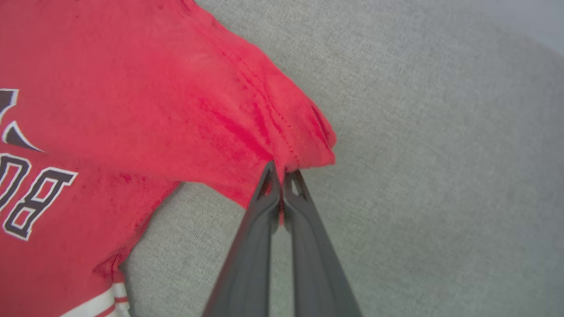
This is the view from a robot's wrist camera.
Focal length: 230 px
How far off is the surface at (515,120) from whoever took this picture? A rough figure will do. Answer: Roughly 18 centimetres from the viewpoint.
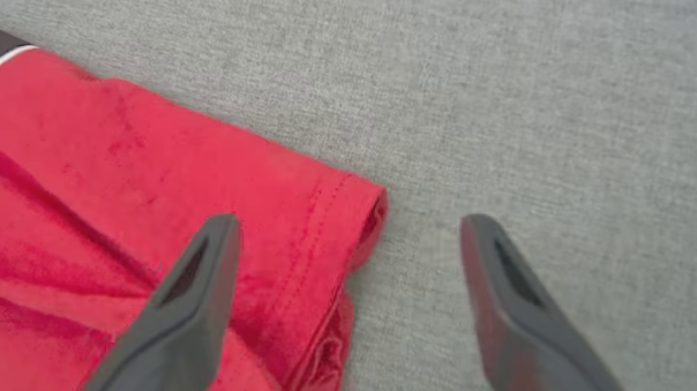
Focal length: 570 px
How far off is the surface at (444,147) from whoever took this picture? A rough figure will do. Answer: Roughly 19 centimetres from the viewpoint.
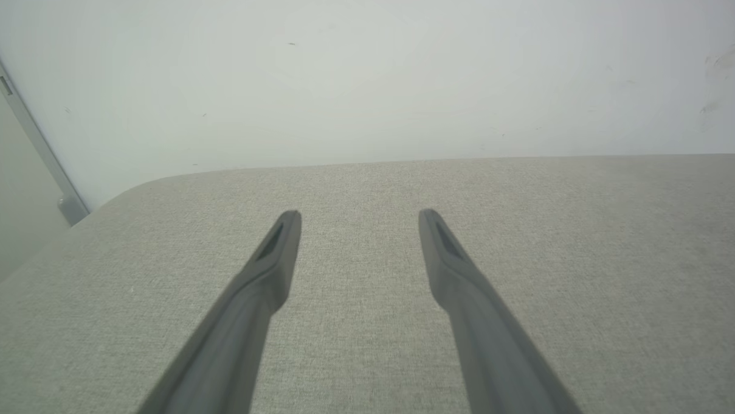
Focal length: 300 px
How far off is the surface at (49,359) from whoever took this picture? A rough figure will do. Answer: Roughly 21 centimetres from the viewpoint.
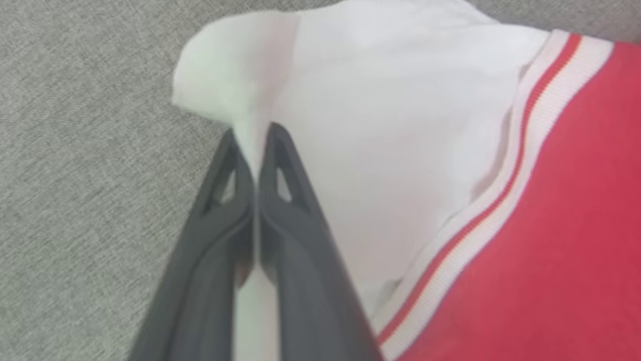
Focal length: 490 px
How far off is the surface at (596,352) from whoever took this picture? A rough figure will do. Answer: Roughly 17 centimetres from the viewpoint.
